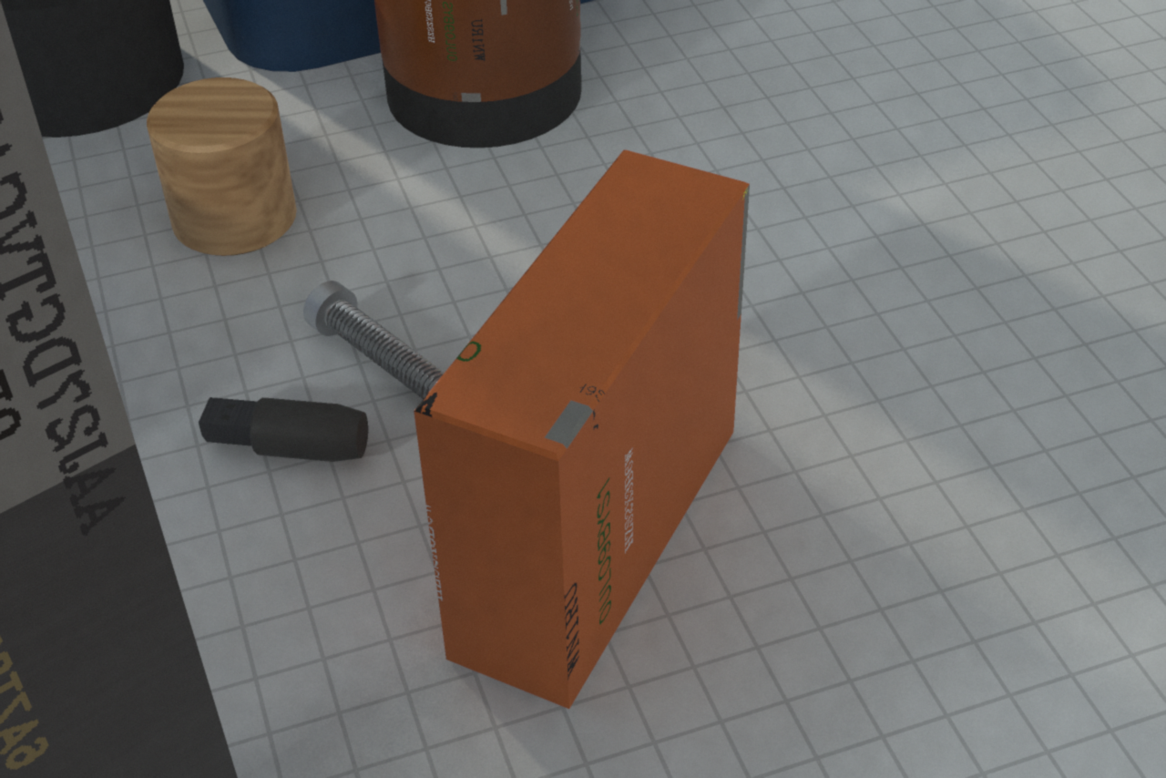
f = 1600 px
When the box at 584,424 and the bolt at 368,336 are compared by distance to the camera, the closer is the box.
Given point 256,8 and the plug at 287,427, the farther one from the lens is point 256,8.
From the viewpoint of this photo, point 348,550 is 13.2 inches away.
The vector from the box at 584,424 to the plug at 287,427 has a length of 4.1 inches.
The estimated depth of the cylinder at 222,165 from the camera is 15.2 inches.
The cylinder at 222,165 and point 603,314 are 5.7 inches apart.
